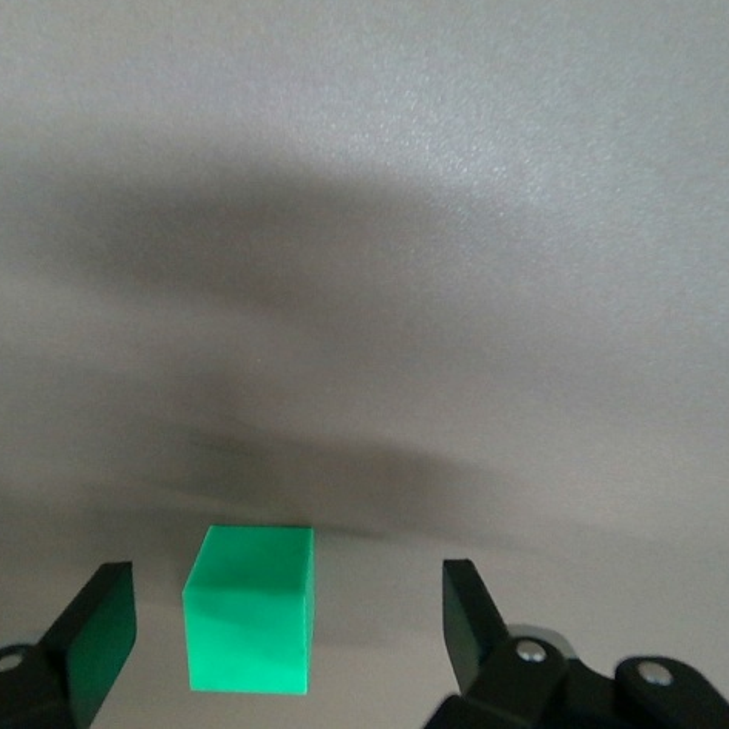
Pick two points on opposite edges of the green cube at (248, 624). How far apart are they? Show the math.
Physical span: about 4.8 cm
Edges: (247, 692), (250, 526)
Span in pixels = sqrt((250 - 247)^2 + (692 - 526)^2) = 166 px
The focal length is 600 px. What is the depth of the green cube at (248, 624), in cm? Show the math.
Distance from the camera = focal length * physical span / span in pixels = 600 * 4.8 / 166 = 17.3 cm
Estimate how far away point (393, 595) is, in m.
0.206
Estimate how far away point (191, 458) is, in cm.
19.4
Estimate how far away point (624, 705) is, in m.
0.097
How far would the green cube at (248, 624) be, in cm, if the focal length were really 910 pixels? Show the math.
Distance from the camera = focal length * physical span / span in pixels = 910 * 4.8 / 166 = 26.3 cm
